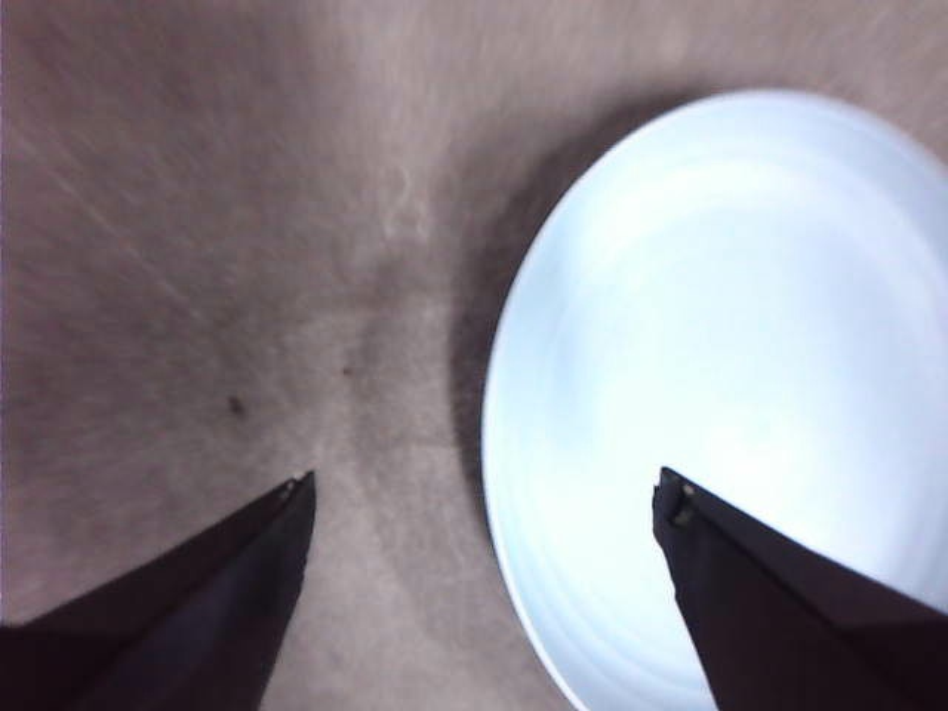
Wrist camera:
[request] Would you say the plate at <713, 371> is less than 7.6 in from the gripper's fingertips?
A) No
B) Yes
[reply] B
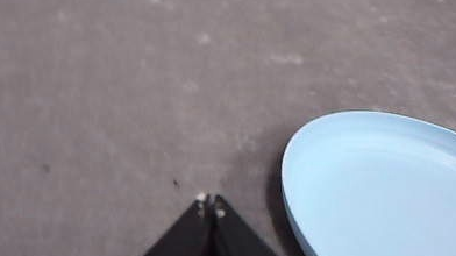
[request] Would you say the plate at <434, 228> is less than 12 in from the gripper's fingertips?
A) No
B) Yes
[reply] B
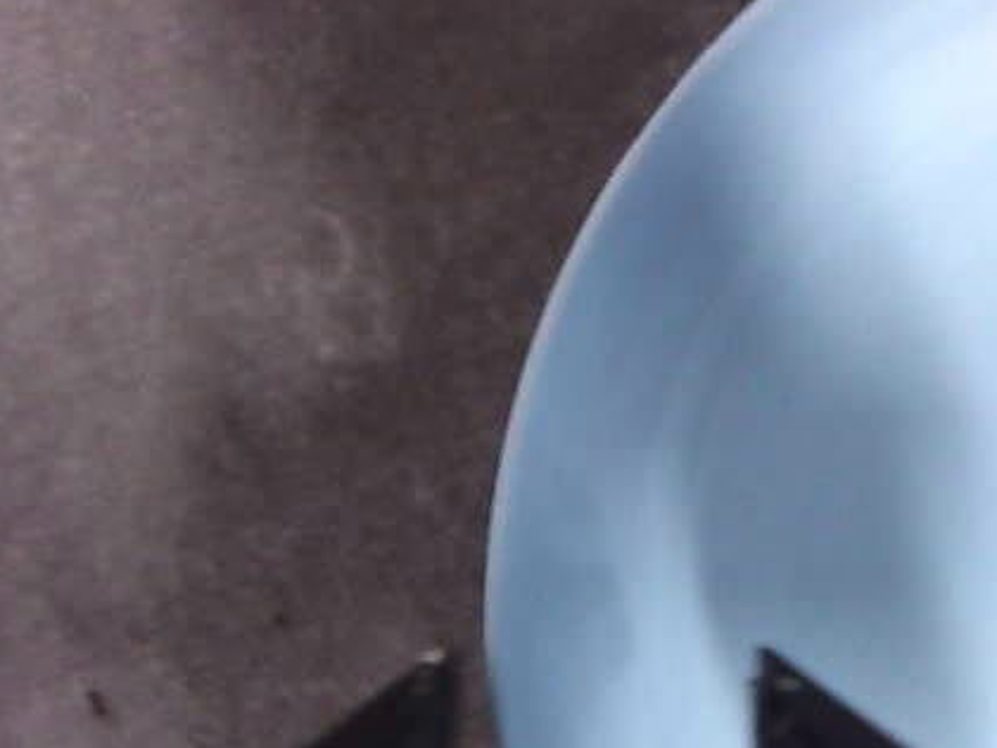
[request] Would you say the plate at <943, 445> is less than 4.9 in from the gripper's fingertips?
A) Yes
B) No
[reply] A
